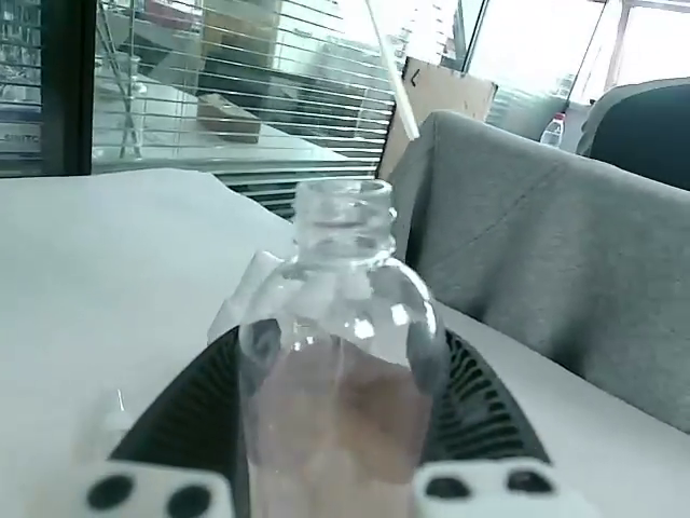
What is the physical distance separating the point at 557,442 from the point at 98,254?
0.42 m

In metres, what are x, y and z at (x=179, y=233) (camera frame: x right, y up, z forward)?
(-0.191, 0.028, 0.530)

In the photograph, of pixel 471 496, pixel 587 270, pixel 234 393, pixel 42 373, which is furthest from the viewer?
pixel 587 270

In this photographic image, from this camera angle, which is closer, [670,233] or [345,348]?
[345,348]

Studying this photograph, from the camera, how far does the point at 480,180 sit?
1.629 feet

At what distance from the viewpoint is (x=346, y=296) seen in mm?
100

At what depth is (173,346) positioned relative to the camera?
0.36 meters

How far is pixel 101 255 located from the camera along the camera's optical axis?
1.462 ft

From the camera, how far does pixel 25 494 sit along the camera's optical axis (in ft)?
0.77

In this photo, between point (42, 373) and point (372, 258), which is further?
point (42, 373)

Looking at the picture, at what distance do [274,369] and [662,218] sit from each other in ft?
1.27

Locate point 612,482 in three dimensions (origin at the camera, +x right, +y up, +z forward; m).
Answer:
(0.187, -0.162, 0.353)

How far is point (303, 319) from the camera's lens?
0.10 metres

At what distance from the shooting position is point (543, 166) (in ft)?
1.45

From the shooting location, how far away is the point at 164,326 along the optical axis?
0.38 meters

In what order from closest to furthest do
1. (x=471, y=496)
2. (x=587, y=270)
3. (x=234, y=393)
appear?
(x=471, y=496) → (x=234, y=393) → (x=587, y=270)

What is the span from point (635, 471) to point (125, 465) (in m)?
0.41

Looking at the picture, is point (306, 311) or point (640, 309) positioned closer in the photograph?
point (306, 311)

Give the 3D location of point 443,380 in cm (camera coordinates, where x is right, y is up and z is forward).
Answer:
(1.9, -2.6, 10.5)

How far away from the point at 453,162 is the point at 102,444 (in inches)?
15.87

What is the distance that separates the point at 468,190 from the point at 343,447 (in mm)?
442

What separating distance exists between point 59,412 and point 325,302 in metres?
0.26

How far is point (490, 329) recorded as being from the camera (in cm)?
51.5
